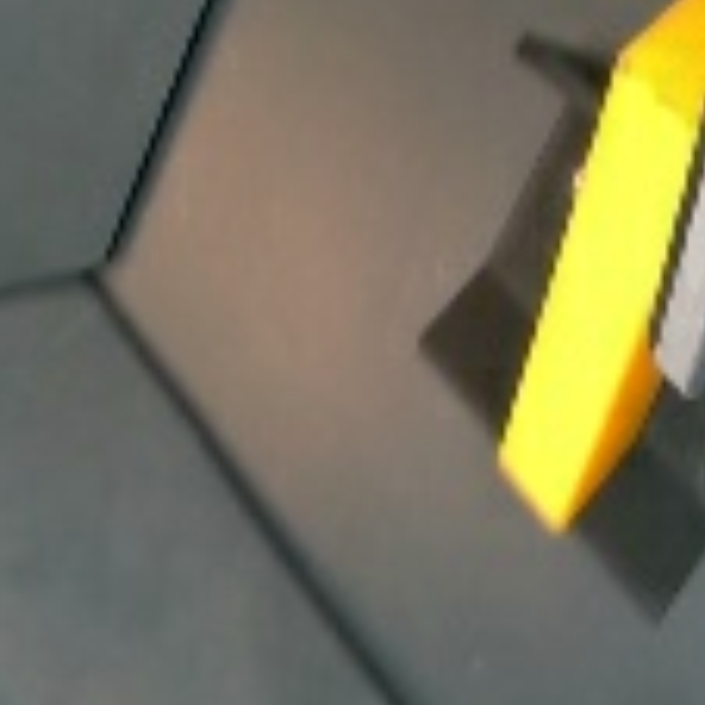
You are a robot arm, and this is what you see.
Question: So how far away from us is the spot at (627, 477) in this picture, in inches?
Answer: approximately 14.3 inches

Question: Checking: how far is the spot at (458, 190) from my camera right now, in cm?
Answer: approximately 41.0 centimeters

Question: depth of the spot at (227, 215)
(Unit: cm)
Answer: approximately 47.6 centimeters

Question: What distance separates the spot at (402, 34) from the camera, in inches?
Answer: approximately 16.4 inches

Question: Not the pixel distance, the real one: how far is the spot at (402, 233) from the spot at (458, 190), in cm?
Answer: approximately 3.1 centimeters

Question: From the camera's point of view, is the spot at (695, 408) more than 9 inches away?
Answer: yes

